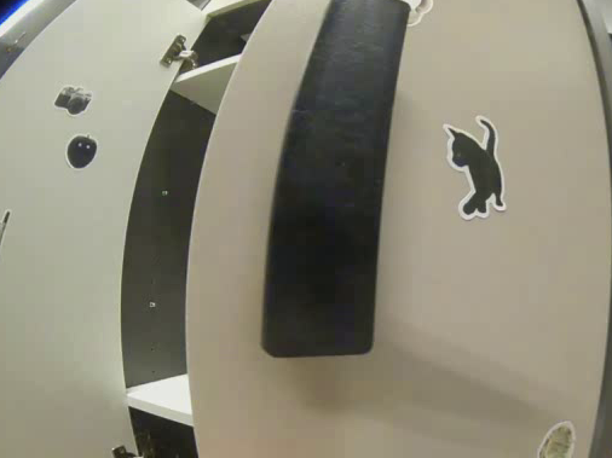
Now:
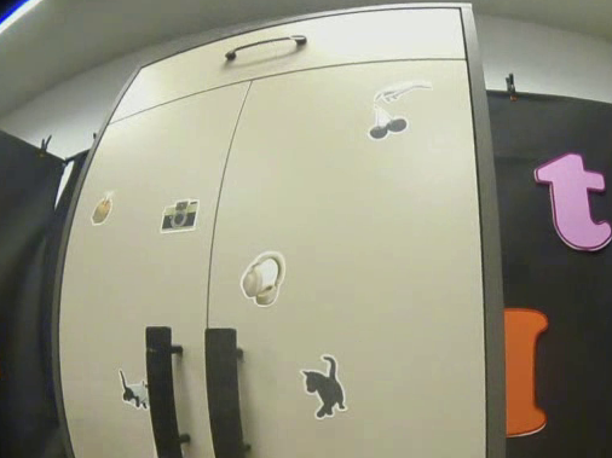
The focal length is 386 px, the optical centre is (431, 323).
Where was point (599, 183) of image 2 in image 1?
out of view
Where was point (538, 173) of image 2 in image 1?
out of view
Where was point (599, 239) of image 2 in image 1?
out of view
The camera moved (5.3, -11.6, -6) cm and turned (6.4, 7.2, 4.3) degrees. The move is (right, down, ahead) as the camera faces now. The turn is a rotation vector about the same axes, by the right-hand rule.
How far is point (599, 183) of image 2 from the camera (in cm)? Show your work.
Match in image 1: out of view, so can't triangulate
Depth ~ 84.3 cm
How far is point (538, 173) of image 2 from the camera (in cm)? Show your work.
Match in image 1: out of view, so can't triangulate
Depth ~ 84.4 cm
